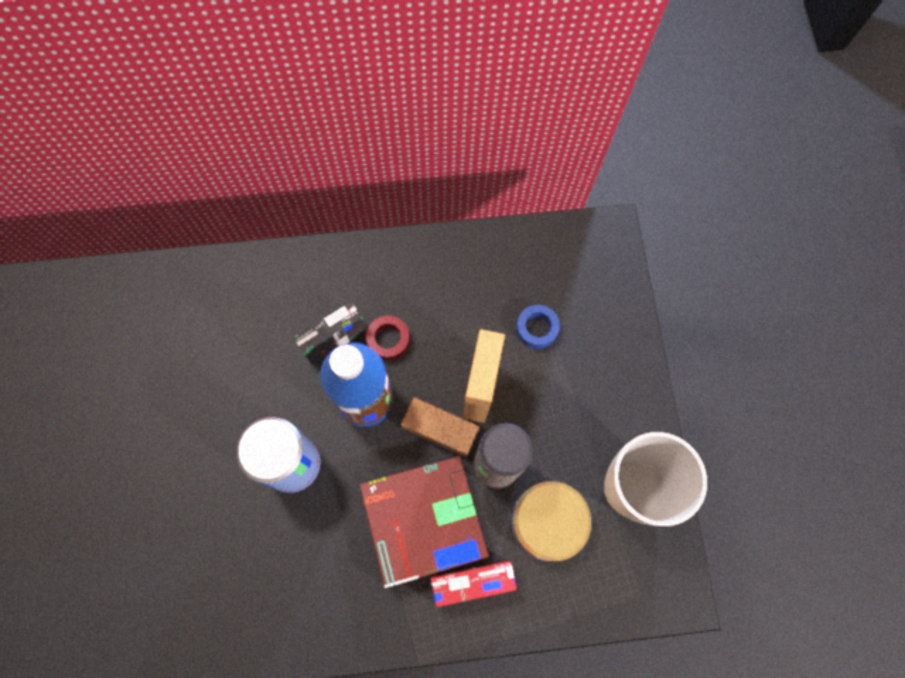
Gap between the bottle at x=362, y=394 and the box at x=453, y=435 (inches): 0.9
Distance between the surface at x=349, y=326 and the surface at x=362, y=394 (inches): 5.3
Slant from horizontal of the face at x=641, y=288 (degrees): 0
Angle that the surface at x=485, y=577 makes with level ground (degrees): 1
